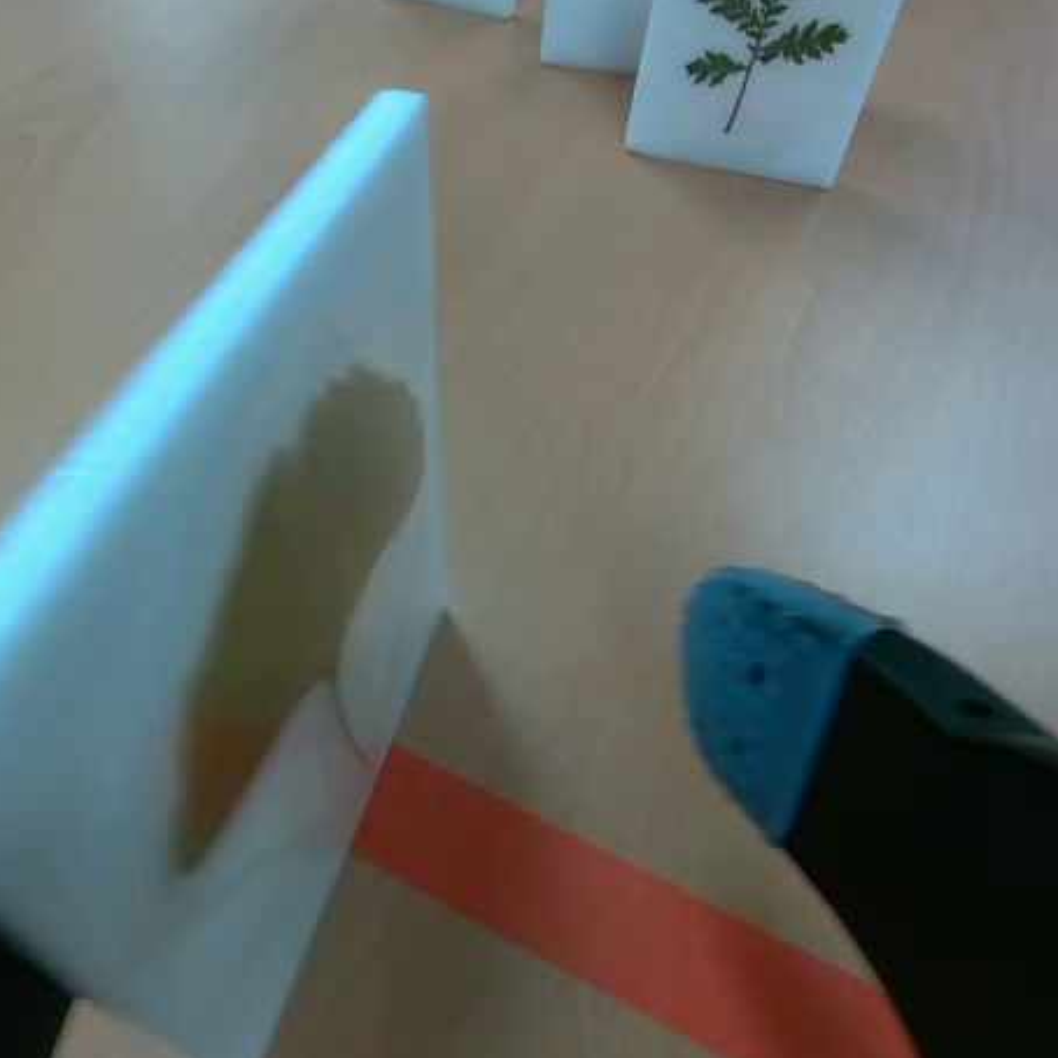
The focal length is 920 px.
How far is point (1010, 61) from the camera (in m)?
0.275
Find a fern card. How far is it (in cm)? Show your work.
Pixel: (756, 78)
Edge pixels: (645, 49), (867, 90)
Apparent size = √((867 − 645)² + (90 − 49)²) = 226 px
True size ≈ 5.5 cm
Depth = focal length × true size / apparent size = 920 × 5.5 / 226 = 22.4 cm
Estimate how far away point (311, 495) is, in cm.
9.8
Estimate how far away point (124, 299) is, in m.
0.227
